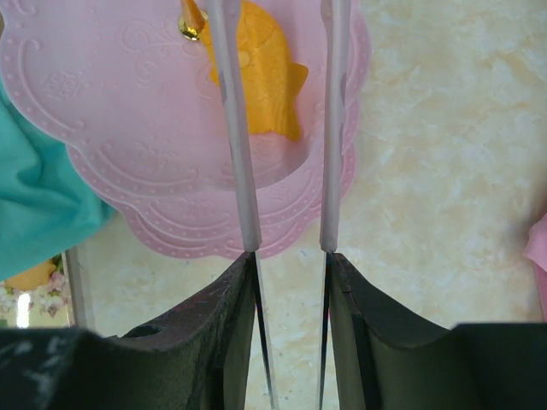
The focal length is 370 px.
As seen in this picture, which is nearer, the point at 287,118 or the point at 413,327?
the point at 413,327

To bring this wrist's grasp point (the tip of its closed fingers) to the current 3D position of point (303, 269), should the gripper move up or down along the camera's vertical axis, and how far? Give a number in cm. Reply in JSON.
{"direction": "down", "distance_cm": 4.3}

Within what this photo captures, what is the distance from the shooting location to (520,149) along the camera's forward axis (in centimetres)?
37.8

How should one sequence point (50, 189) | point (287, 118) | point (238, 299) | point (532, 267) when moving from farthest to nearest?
point (532, 267) → point (50, 189) → point (287, 118) → point (238, 299)

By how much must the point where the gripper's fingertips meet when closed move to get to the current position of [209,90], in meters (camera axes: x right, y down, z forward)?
(-0.036, -0.070, 0.013)

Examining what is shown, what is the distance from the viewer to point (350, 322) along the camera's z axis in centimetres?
8.0

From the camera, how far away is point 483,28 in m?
0.39

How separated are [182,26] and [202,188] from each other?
0.07 m

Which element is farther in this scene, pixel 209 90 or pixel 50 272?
pixel 50 272

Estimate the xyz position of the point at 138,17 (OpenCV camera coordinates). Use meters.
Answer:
(-0.057, -0.080, 0.161)

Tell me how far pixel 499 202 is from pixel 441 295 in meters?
0.12

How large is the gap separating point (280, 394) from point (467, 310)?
0.684 ft

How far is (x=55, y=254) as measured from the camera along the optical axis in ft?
1.04

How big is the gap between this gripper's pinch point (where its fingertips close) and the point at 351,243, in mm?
232

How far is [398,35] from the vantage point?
384 millimetres

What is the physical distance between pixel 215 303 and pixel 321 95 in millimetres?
105

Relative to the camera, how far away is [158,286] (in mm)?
363

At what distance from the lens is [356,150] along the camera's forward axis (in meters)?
0.38

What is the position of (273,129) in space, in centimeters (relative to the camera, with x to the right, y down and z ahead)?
(0.0, -3.2, 15.7)

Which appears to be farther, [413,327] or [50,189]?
[50,189]

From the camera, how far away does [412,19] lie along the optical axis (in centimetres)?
38.6

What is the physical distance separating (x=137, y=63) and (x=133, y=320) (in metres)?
0.27

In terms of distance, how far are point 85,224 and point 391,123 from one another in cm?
31.0

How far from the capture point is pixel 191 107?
161 millimetres

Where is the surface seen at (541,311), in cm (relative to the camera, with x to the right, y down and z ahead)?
(28.6, 11.4, 36.7)

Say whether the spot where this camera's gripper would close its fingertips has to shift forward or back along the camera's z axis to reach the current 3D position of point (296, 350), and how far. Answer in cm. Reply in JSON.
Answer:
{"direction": "forward", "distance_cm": 21.2}

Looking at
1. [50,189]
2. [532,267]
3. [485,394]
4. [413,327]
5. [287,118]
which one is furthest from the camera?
[532,267]
